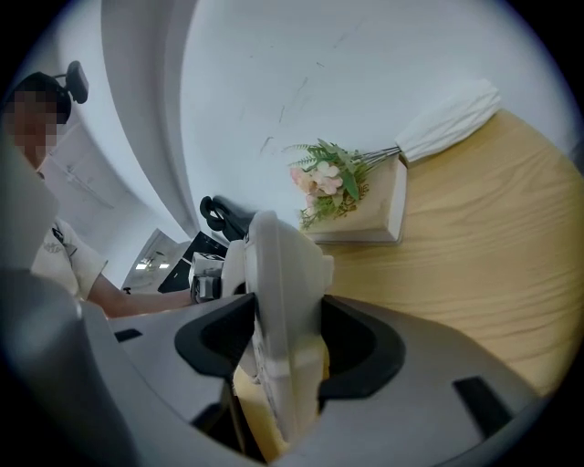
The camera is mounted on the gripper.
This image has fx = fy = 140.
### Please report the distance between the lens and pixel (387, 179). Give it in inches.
7.0 inches.

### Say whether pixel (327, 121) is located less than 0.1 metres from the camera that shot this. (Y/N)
N.

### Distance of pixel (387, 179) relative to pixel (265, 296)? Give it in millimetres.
224 millimetres.

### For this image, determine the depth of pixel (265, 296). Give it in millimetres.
76 millimetres.

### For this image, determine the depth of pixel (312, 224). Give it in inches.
11.0 inches.

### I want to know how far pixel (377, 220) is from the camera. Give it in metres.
0.162 metres.

